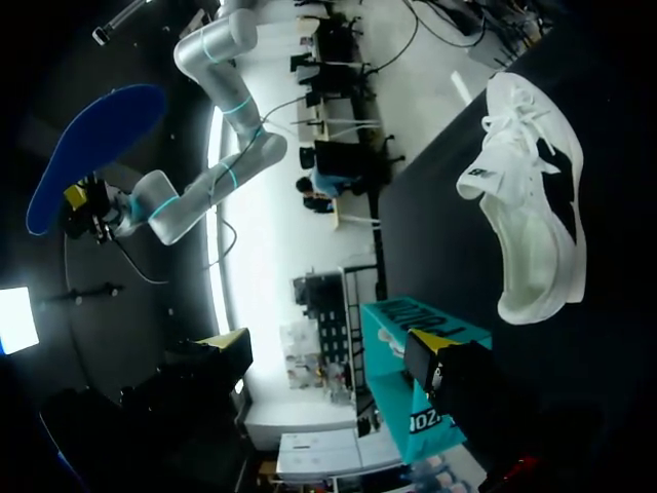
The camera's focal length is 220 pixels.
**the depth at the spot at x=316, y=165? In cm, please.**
Around 204.7 centimeters.

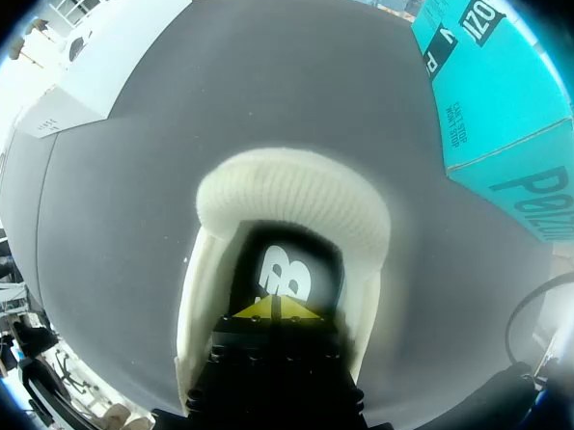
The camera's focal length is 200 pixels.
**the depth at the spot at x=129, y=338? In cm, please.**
Around 14.0 centimeters.

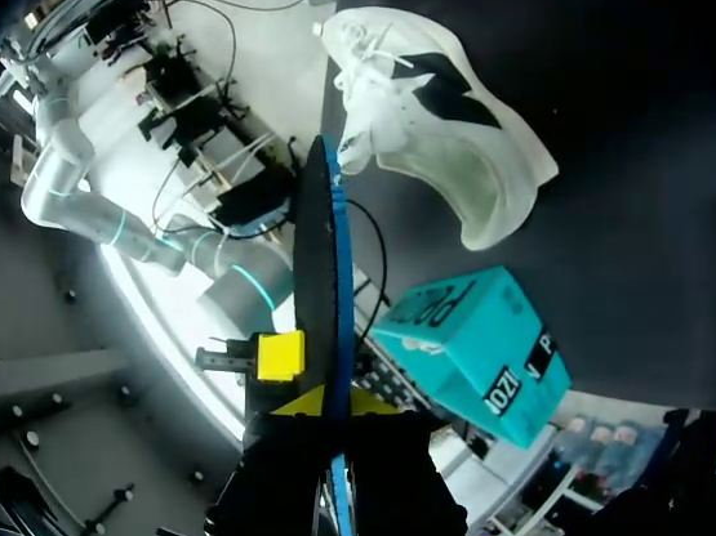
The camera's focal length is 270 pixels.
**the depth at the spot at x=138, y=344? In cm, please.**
Around 234.6 centimeters.

